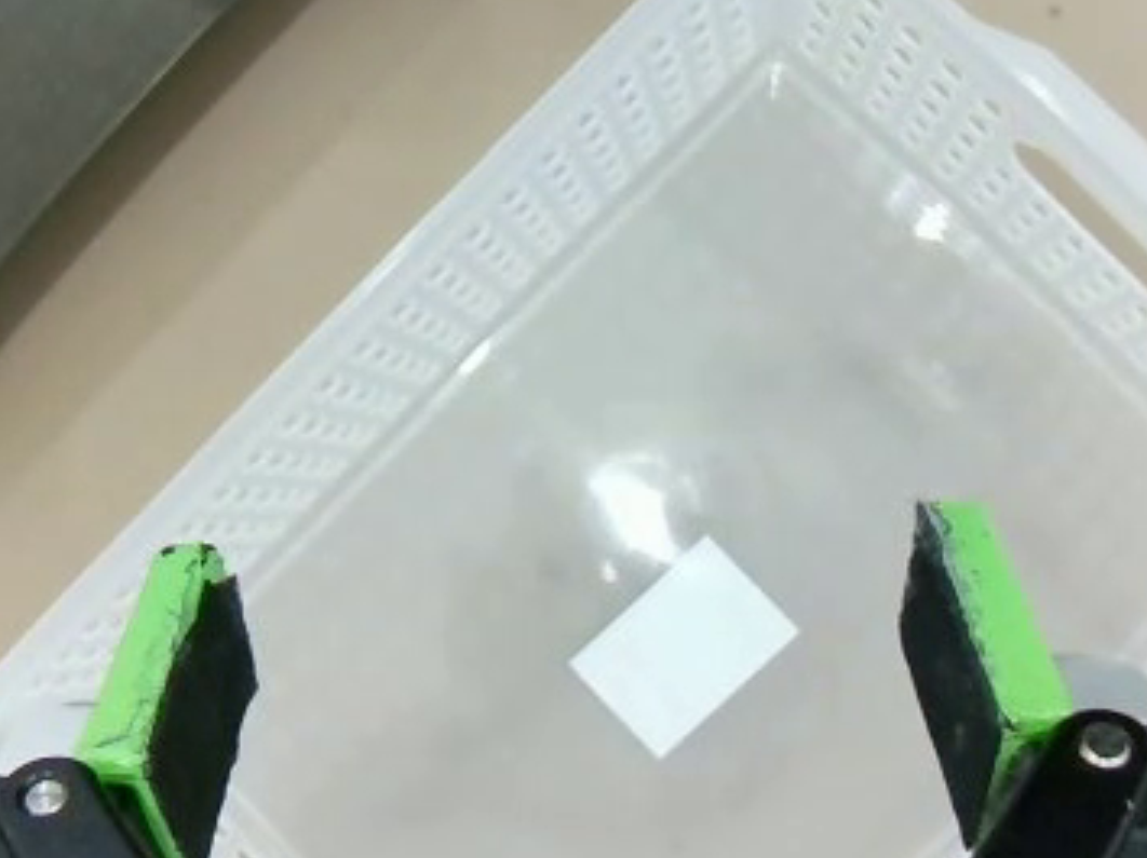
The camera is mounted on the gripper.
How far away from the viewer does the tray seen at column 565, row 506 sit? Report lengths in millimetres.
Close to 309 millimetres.

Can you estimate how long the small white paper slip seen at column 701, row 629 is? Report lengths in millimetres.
Roughly 51 millimetres at its longest.

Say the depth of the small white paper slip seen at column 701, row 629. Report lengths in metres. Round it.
I'd estimate 0.30 metres.

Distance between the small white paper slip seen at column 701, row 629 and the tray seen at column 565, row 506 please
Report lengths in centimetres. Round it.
They're about 5 centimetres apart.

